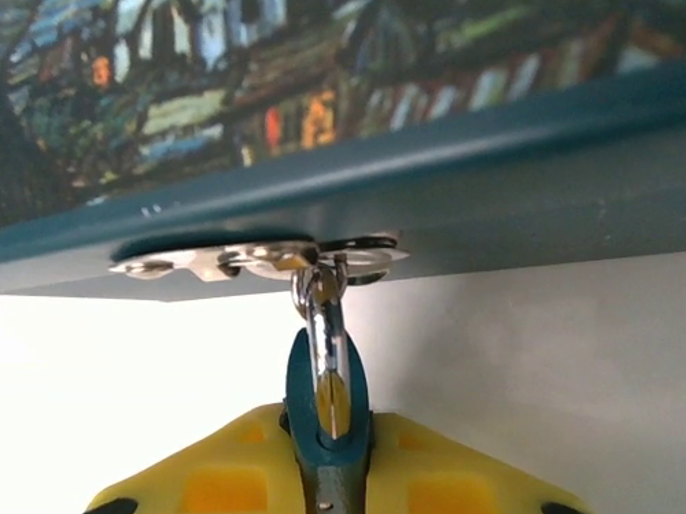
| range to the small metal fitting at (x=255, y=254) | 0.059 m. |
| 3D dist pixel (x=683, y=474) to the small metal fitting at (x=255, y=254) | 0.075 m. |
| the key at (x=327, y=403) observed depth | 0.066 m. |
